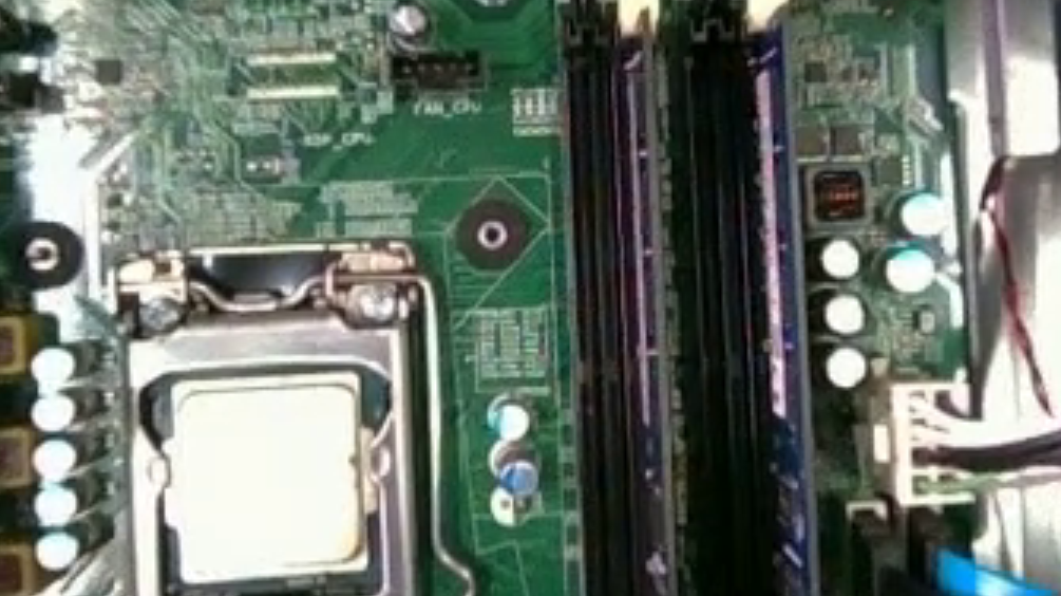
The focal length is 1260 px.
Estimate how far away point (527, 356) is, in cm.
21.4
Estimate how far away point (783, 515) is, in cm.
19.9
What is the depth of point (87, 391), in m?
0.206
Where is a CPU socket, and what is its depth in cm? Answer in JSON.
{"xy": [273, 391], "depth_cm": 20.6}
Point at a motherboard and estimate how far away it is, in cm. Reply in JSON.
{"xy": [194, 397], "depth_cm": 20.5}
